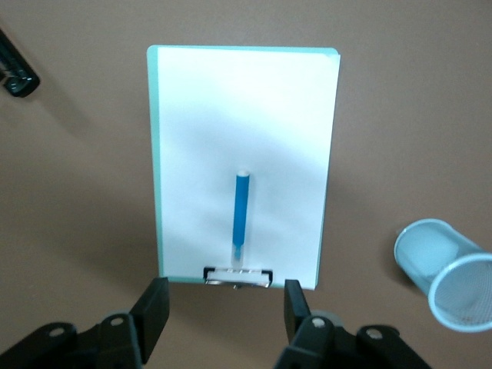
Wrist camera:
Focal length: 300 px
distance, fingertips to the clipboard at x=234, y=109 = 24.8 cm
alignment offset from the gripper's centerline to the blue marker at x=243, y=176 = right: 0.7 cm, up: 4.7 cm
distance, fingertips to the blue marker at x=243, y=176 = 21.6 cm
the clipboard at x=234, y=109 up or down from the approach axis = up
